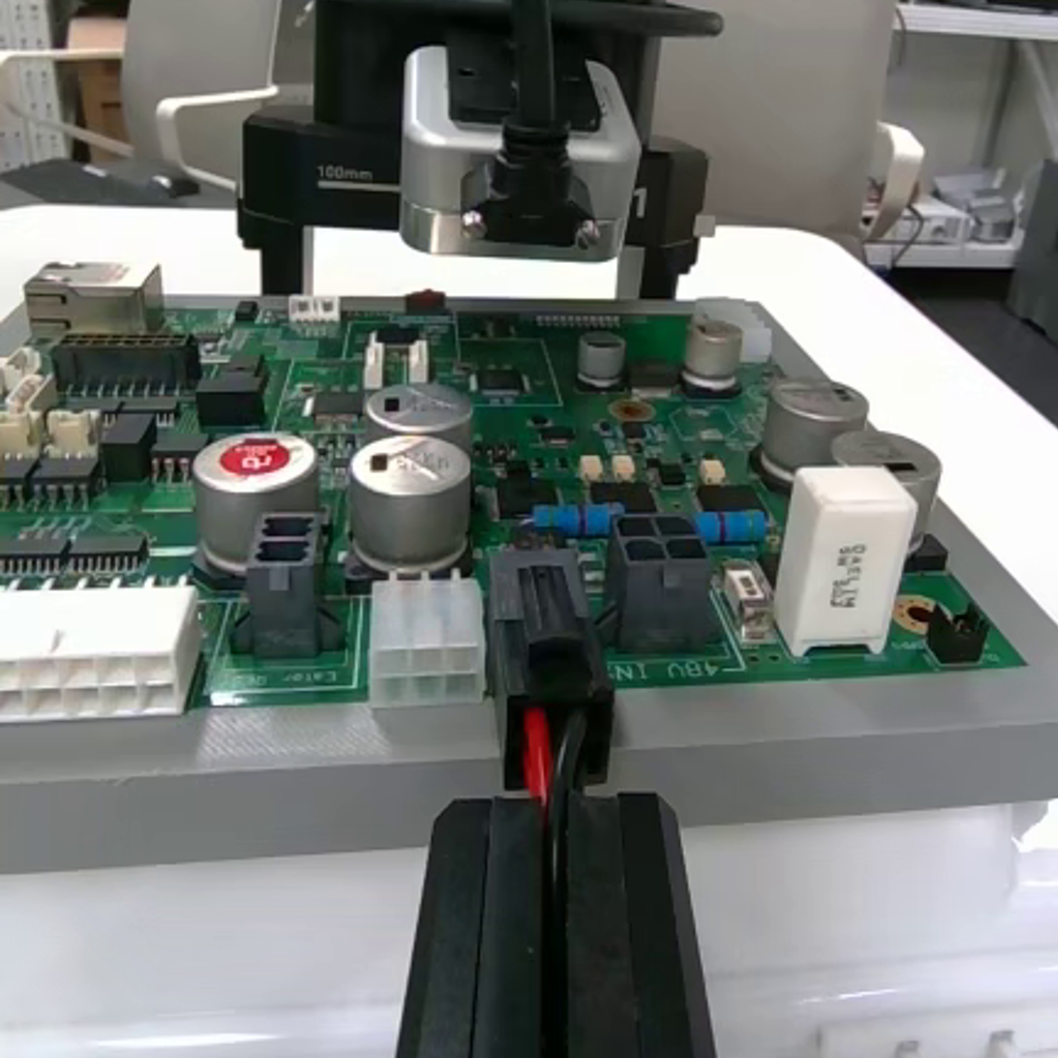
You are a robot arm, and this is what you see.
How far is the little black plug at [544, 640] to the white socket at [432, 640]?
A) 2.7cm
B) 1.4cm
B)
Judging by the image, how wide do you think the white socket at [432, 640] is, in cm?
1.4cm.
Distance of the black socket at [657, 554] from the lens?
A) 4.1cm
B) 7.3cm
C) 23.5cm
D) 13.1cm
D)
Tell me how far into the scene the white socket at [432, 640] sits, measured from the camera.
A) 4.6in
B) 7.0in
A)
